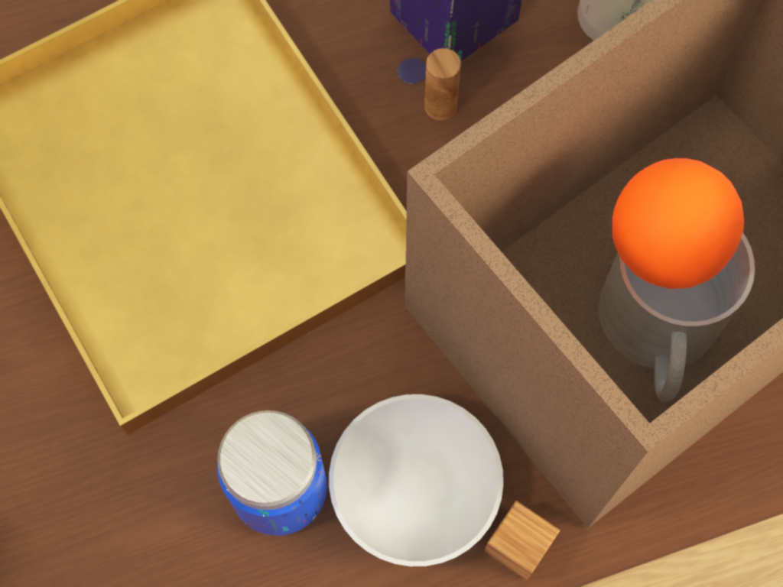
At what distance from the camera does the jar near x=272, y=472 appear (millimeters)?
784 millimetres
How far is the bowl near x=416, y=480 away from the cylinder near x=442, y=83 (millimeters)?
280 millimetres
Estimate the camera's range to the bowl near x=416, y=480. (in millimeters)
873 millimetres
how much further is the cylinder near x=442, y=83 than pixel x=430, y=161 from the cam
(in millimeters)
204 millimetres
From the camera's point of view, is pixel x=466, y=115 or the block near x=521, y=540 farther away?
pixel x=466, y=115
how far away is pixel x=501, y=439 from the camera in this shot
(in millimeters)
887 millimetres
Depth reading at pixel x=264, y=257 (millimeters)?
931 millimetres
